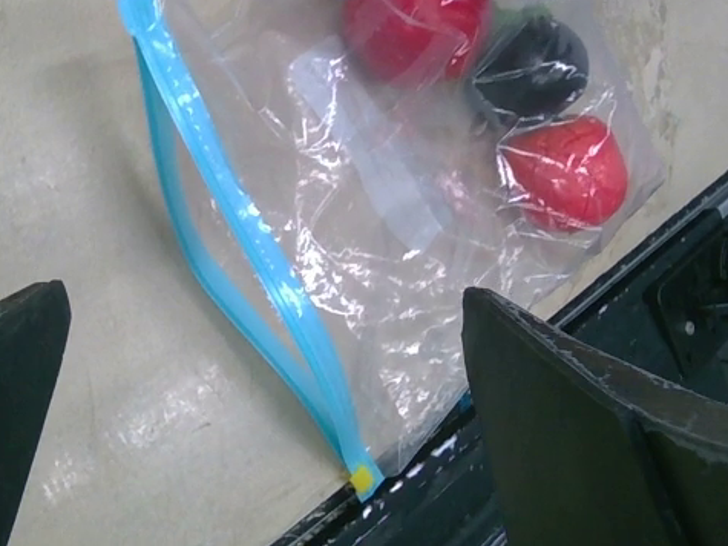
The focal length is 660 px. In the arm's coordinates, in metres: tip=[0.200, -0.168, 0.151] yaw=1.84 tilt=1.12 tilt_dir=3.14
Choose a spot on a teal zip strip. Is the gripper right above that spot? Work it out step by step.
Teal zip strip: pixel (265, 258)
Spot straight below the gripper: (102, 311)
Offset right in the picture ~ 0.046 m
Offset up in the picture ~ 0.020 m
Picture right, in the arm's axes = (cos(yaw), sin(yaw)) = (cos(1.84), sin(1.84)) = (-0.266, 0.964)
Picture up, in the arm's axes = (-sin(yaw), cos(yaw)) = (-0.964, -0.266)
Move = offset right * picture right + offset up * picture up = 0.046 * (-0.266, 0.964) + 0.020 * (-0.964, -0.266) = (-0.032, 0.039) m
Goal = tip + move = (0.200, -0.168) + (-0.032, 0.039) = (0.168, -0.129) m
Distance to move = sqrt((-0.032)**2 + 0.039**2) = 0.050 m
Lined up (within 0.02 m)? 0.050 >= 0.02, so no
